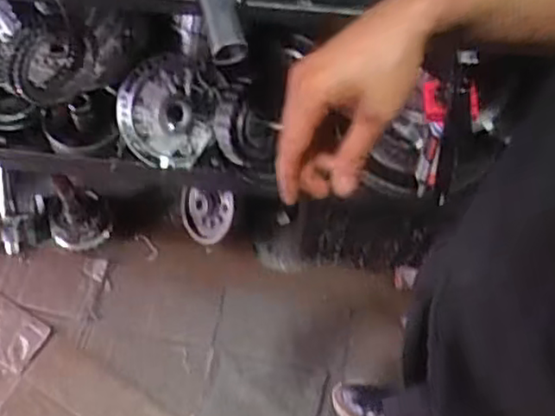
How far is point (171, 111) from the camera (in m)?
1.11
